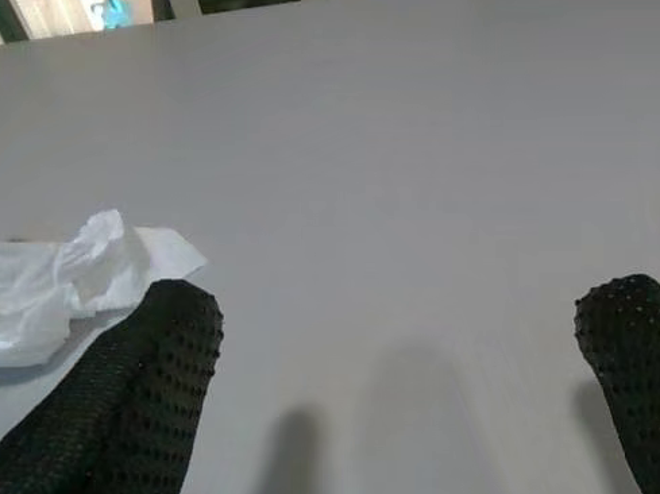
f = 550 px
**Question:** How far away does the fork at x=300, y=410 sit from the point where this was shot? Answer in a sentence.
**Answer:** I don't see any fork in this image.

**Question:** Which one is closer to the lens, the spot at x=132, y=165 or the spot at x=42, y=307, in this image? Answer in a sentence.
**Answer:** For the spot at x=132, y=165 versus the spot at x=42, y=307, closer to the camera is the spot at x=42, y=307.

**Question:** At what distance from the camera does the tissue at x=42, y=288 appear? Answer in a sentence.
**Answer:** The tissue at x=42, y=288 appears at a camera distance of 6.6 inches.

